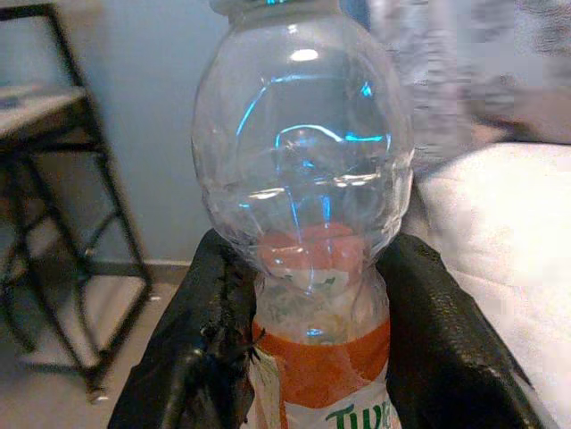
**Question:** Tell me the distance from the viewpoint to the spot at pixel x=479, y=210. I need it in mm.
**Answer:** Approximately 510mm.

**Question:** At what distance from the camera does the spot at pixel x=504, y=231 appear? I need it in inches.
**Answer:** Around 18.0in.

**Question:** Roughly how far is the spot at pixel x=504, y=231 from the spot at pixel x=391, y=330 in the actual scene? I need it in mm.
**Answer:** My estimate is 467mm.

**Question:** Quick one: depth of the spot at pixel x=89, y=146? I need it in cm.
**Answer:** Somewhere near 89.2cm.

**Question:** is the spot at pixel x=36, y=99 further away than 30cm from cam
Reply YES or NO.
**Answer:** YES

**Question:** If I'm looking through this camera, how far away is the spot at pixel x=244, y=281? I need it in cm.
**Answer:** 7.1cm.

